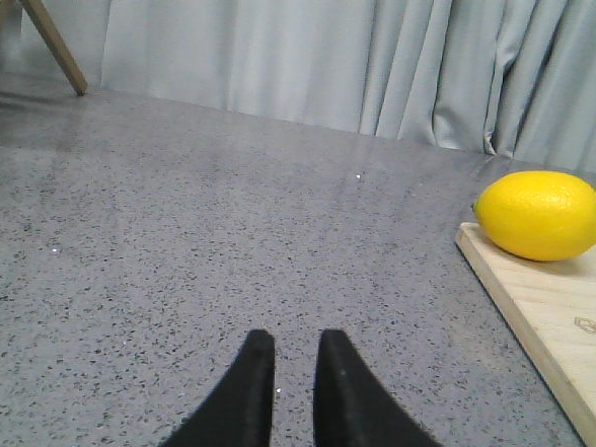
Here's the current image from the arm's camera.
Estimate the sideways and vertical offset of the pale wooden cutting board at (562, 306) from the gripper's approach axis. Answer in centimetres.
Right: 17.2 cm and down: 9.1 cm.
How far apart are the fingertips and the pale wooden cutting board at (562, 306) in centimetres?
26.8 cm.
